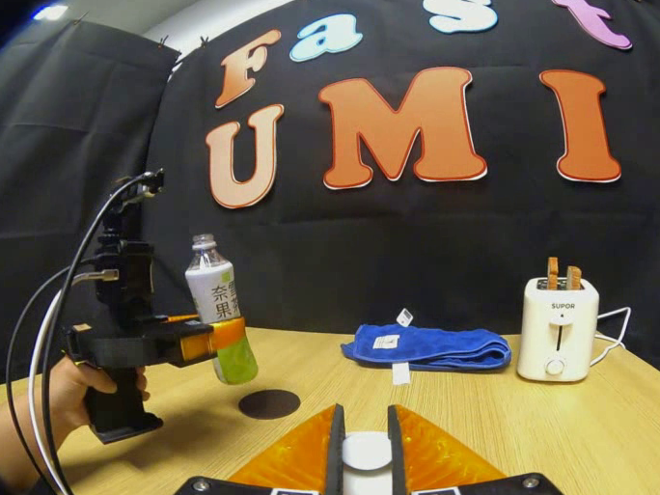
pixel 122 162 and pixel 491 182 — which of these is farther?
pixel 122 162

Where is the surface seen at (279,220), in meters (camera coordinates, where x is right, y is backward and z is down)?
(-0.136, -0.819, -0.083)

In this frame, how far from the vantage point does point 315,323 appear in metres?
0.817

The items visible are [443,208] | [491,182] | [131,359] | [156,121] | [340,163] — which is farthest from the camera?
[156,121]

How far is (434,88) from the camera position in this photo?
586 millimetres

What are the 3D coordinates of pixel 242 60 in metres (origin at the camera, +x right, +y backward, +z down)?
(-0.317, -0.854, -0.737)

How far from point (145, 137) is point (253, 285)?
806mm

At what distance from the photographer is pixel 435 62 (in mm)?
577

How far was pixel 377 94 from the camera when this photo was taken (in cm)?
65.6

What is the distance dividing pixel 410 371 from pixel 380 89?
0.707 m

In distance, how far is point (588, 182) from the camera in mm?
449

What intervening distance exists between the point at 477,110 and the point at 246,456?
2.573ft

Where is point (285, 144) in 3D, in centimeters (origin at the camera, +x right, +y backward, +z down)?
(-12.5, -78.8, -31.6)

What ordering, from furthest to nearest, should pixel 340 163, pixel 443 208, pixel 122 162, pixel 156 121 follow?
pixel 156 121
pixel 122 162
pixel 340 163
pixel 443 208

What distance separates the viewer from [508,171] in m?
0.538

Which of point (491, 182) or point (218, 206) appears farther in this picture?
point (218, 206)

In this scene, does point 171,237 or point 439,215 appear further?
point 171,237

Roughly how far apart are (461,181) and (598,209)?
30.7 centimetres

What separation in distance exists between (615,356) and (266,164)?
96.0cm

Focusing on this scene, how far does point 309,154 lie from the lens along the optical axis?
2.489 ft

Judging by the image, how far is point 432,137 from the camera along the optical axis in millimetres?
606

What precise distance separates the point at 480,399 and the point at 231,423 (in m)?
0.358

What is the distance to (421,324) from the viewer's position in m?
0.682
